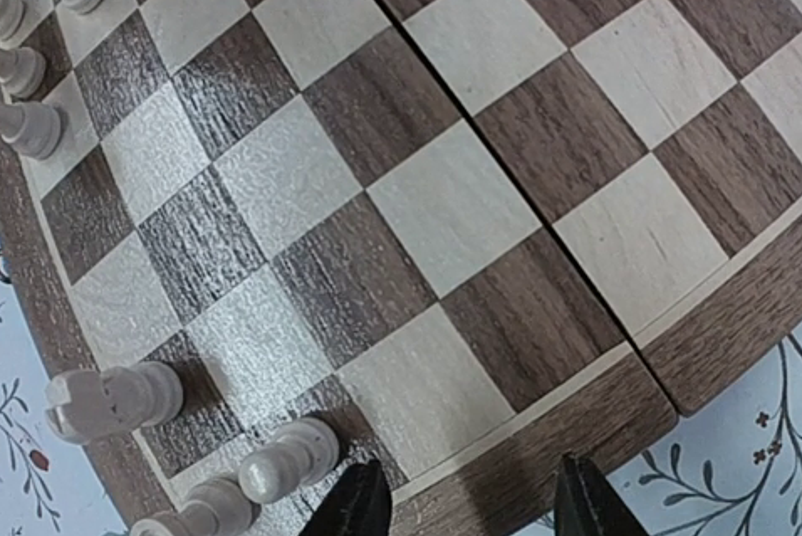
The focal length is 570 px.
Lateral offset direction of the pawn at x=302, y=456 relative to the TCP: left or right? left
